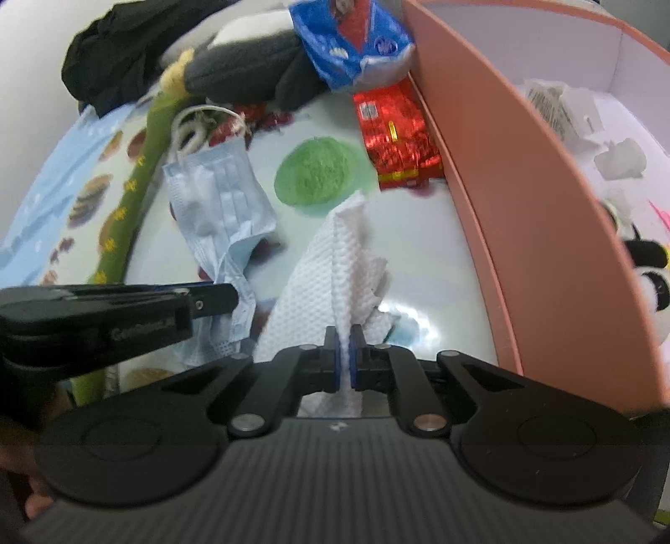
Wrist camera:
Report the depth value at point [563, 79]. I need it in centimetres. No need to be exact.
Depth: 26 centimetres.
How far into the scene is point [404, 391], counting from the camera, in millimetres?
The camera is 69 millimetres from point [404, 391].
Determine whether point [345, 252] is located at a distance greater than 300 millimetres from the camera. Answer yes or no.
no
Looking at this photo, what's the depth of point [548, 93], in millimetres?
Estimated at 198 millimetres.
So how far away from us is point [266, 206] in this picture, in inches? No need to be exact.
Roughly 8 inches from the viewpoint.
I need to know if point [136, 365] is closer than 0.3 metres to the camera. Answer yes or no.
yes
